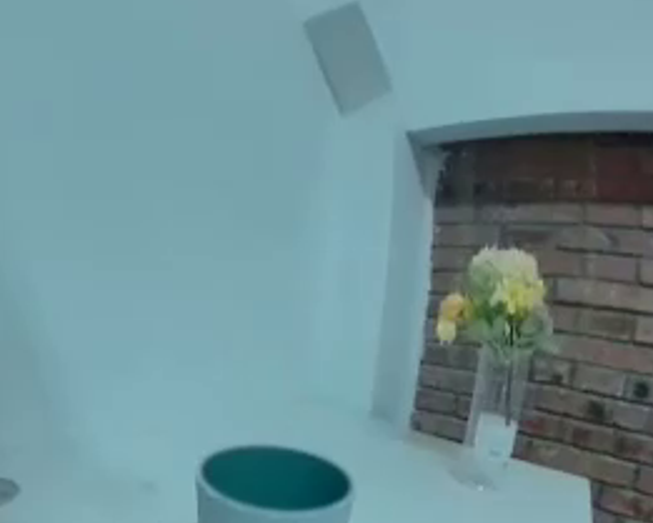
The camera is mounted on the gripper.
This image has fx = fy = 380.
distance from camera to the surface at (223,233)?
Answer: 0.660 m
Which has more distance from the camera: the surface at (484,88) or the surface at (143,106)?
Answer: The surface at (484,88)
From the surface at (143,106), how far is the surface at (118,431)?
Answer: 0.510 m
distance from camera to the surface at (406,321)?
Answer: 0.898 m
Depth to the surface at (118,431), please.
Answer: 0.478 m
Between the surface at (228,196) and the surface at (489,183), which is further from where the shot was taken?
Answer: The surface at (489,183)
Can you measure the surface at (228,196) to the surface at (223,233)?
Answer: 0.069 m
